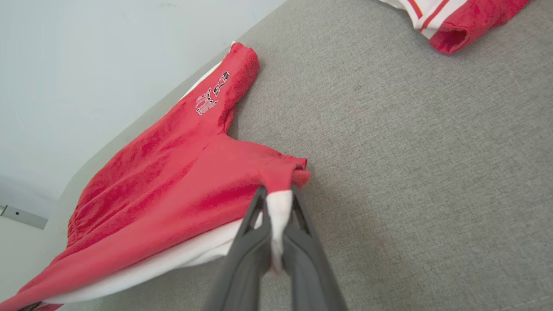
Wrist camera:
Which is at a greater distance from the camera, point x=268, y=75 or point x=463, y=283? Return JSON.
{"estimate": "point x=268, y=75"}
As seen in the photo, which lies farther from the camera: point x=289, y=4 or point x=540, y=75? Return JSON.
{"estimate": "point x=289, y=4"}
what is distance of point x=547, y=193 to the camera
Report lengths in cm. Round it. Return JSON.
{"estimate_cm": 13}
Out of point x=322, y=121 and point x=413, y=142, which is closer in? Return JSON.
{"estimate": "point x=413, y=142"}
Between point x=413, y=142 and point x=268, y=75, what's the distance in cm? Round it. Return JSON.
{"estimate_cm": 18}
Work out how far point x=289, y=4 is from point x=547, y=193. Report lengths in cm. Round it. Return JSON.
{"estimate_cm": 38}
